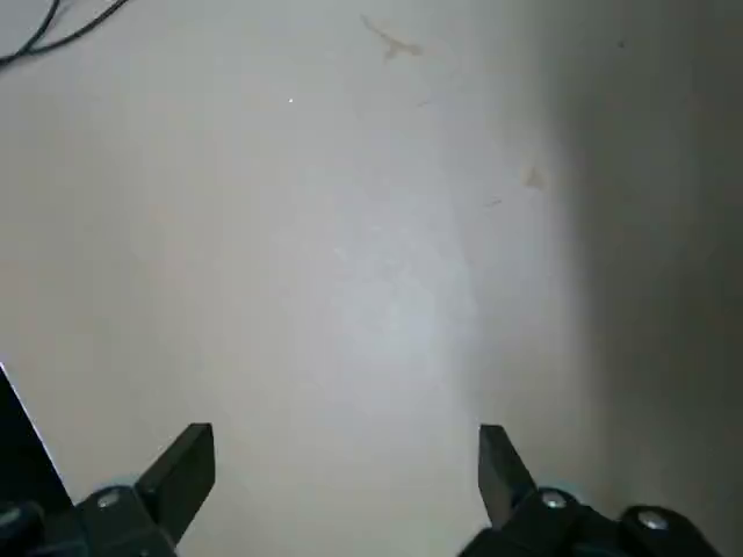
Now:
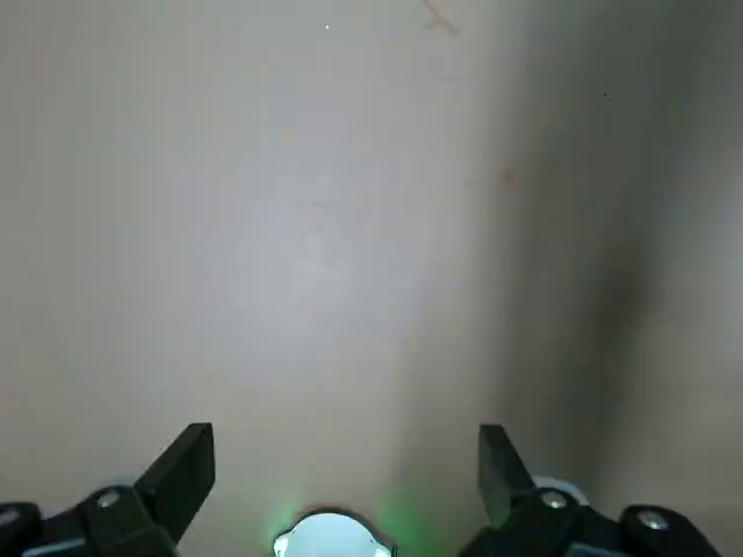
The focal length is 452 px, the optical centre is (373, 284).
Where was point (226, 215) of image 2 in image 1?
[259, 312]
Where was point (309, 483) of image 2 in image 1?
out of view
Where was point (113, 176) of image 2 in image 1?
[154, 306]
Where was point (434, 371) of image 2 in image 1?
[523, 419]
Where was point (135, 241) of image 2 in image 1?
[190, 359]
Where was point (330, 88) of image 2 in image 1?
[313, 158]
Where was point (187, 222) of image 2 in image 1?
[227, 329]
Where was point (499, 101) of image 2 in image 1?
[495, 104]
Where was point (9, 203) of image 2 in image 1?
[87, 353]
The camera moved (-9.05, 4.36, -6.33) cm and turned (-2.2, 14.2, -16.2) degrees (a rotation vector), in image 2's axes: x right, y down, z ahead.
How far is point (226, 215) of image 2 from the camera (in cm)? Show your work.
Same point in image 1: (259, 312)
Lens distortion: small
Corrected for the turn = (259, 312) rotated by (2.2, -14.2, 16.2) degrees = (129, 244)
Parallax in x = 129 − 226 = -97 px
Pixels from centre = 129 − 373 = -244 px
Depth = (focal length × move right − pixels from centre × move ahead) ÷ parallax = (452 × (-9.05) − (-244) × (-6.33)) ÷ (-97) = (-4090.6 − 1544.52) ÷ (-97) = -5635.12 ÷ (-97) = 58.1 cm
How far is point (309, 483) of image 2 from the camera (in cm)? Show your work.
Same point in image 1: out of view, so can't triangulate
Estimated depth ≈ 68.9 cm
